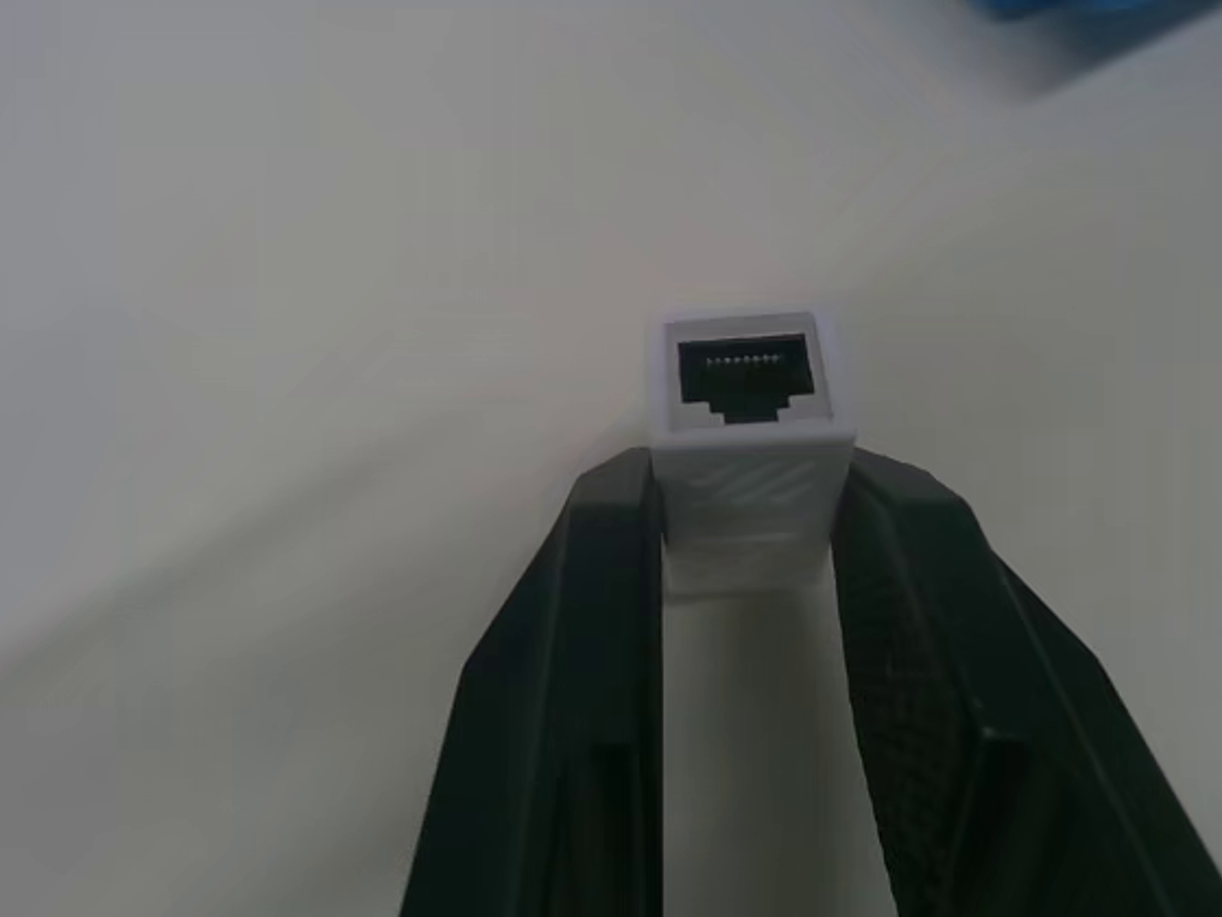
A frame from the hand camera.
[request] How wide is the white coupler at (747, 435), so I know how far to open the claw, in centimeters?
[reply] About 1.9 cm, judging by the image.
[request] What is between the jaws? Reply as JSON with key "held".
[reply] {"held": "white Ethernet coupler"}
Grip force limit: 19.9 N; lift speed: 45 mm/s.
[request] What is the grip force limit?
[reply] The grip force limit is 19.9 N.
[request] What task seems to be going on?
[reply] A gripper seems to be picking up or placing a small part on a pale surface.
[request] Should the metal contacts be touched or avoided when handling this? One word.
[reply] Avoided
